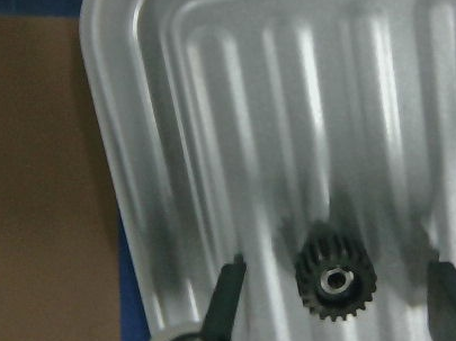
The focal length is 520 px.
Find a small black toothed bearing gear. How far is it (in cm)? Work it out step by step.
Pixel: (334, 270)
Edge pixels: (317, 237), (350, 314)
Span in pixels = sqrt((350 - 317)**2 + (314 - 237)**2) = 84 px
Physical span ~ 2.3 cm
Depth = focal length * physical span / span in pixels = 520 * 2.3 / 84 = 14.2 cm
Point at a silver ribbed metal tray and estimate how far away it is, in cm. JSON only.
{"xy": [394, 57], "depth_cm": 14.2}
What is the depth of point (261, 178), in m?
0.150
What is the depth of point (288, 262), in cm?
15.5
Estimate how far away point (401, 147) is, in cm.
14.8
